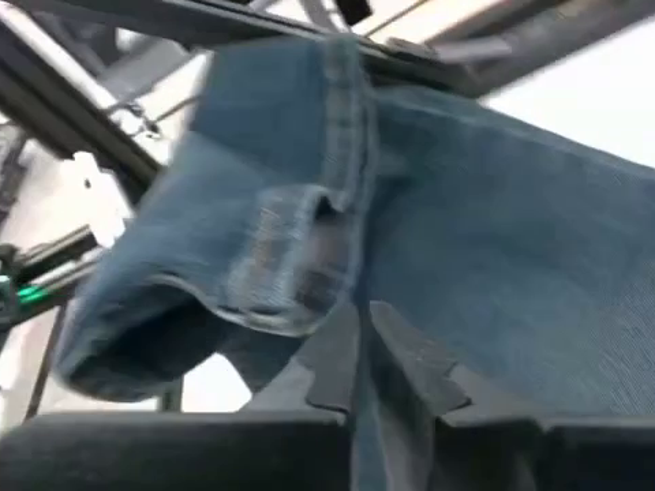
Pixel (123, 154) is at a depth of twenty-nine centimetres.
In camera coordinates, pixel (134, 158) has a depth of thirty centimetres.
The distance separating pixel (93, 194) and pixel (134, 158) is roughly four centimetres.
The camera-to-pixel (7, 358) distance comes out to two hundred one centimetres.
